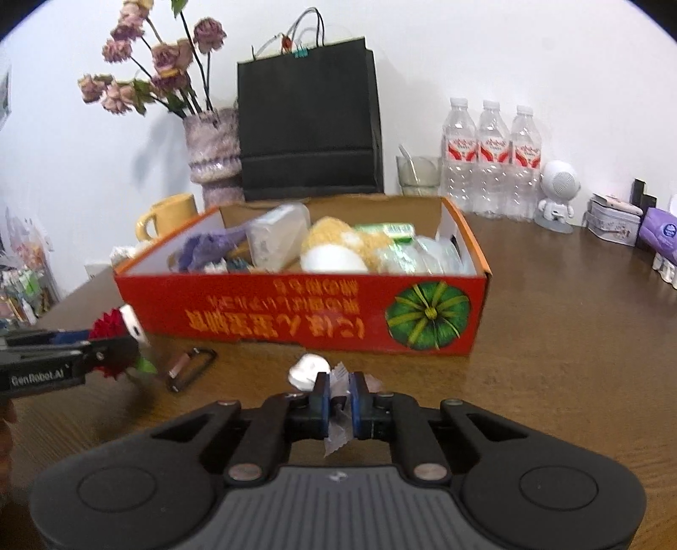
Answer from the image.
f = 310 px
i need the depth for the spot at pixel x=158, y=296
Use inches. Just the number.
9.6

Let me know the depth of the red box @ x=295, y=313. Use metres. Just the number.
0.227

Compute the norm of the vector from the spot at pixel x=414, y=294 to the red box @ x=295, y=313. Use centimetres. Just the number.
8.6

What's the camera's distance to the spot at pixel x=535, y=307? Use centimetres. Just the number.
27.4

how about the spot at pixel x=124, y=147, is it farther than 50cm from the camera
yes

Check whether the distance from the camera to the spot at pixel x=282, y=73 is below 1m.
yes

